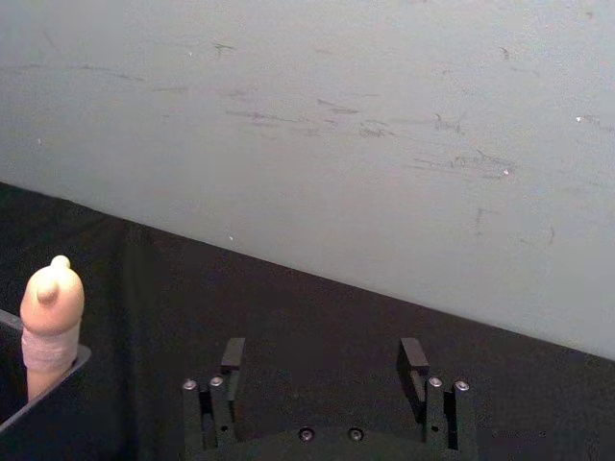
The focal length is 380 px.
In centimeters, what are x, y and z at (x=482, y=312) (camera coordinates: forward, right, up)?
(38.2, 18.0, -8.3)

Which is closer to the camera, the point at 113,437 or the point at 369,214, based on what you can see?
the point at 113,437

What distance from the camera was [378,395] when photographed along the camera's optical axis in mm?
291

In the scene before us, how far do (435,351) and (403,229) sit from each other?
11.7 centimetres

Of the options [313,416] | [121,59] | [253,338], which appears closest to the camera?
[313,416]

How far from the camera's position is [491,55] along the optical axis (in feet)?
0.962

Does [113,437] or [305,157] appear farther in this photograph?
[305,157]

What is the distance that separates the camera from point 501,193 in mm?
332

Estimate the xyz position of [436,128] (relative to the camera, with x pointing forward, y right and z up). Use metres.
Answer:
(0.328, 0.114, 0.089)

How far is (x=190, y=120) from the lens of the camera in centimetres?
40.5

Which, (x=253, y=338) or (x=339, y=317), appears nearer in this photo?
(x=253, y=338)

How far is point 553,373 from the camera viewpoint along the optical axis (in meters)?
0.325

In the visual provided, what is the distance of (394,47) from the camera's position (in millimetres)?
313

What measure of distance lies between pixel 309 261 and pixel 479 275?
175 mm

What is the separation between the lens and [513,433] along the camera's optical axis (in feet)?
0.898

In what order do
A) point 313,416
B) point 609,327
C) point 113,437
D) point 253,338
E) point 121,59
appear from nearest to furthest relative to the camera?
point 113,437 < point 313,416 < point 253,338 < point 609,327 < point 121,59

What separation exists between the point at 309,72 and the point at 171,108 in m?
0.162

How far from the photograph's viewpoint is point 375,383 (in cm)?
30.0

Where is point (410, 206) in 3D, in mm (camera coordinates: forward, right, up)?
(363, 101, 23)

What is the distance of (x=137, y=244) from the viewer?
43.2 cm

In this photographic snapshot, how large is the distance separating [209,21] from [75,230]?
0.927 ft

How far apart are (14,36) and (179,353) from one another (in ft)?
1.390

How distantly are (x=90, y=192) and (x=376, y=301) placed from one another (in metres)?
0.393
